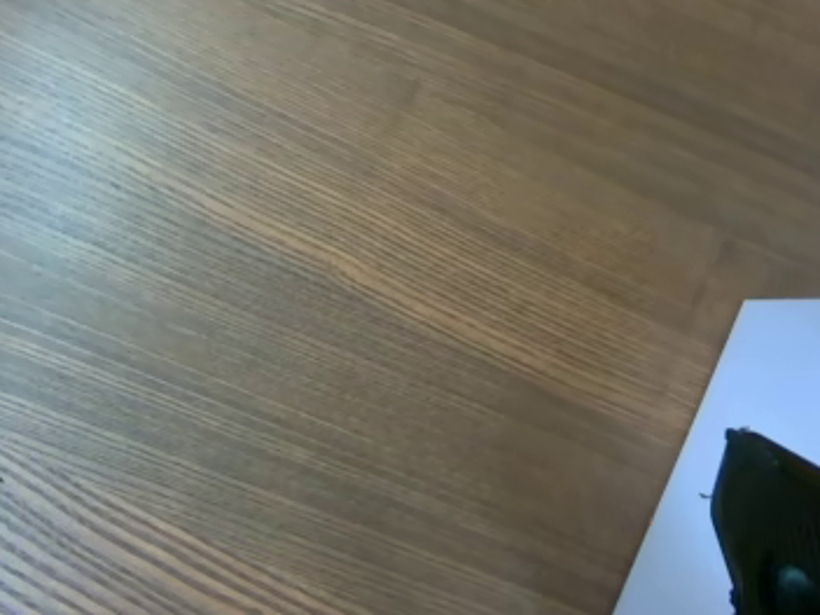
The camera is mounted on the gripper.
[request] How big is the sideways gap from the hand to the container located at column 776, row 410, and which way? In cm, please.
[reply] 16.5 cm right
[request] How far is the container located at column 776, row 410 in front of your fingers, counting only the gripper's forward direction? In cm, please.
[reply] 15.8 cm
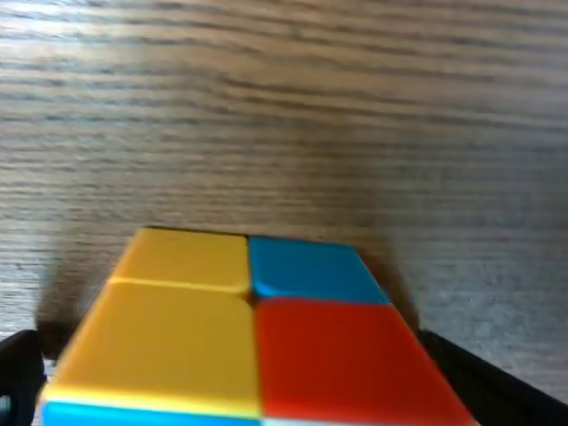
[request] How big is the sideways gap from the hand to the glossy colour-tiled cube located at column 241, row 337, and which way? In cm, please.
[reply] 0.3 cm right
